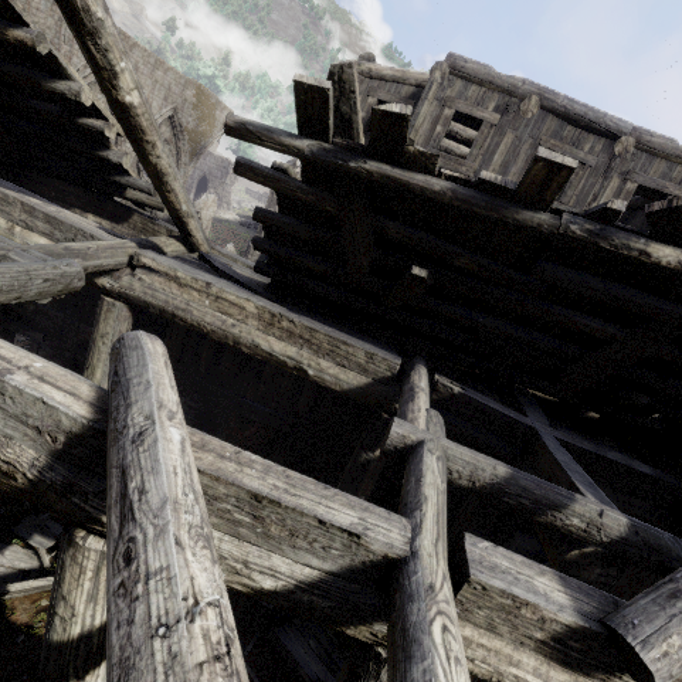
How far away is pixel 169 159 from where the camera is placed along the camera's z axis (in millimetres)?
6729

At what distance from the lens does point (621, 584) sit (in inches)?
283

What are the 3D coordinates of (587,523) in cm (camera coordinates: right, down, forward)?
(244, 182, 435)

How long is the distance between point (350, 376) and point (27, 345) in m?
11.8

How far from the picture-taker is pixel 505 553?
10.7 feet

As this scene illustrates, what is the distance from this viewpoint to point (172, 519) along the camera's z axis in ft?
6.18

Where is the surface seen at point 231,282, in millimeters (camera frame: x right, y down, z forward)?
(-1704, -878, 7199)

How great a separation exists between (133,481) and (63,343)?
10.1 metres

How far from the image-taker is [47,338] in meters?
10.8

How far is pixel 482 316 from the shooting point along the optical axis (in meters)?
6.70

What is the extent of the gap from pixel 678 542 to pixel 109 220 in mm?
10668

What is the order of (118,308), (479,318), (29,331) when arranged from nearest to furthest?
1. (479,318)
2. (118,308)
3. (29,331)

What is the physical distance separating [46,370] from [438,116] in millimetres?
10392

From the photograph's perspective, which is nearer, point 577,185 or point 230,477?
point 230,477

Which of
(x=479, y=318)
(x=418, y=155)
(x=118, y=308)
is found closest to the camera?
(x=418, y=155)

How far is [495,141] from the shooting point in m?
10.9

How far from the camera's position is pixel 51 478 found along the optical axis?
303cm

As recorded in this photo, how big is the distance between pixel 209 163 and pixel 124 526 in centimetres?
5613

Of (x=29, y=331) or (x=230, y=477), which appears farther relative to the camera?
(x=29, y=331)

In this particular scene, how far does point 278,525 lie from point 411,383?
3470 mm

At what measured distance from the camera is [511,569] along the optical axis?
10.2 ft

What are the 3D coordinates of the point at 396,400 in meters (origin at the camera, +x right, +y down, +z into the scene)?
(0.84, 0.93, 6.84)
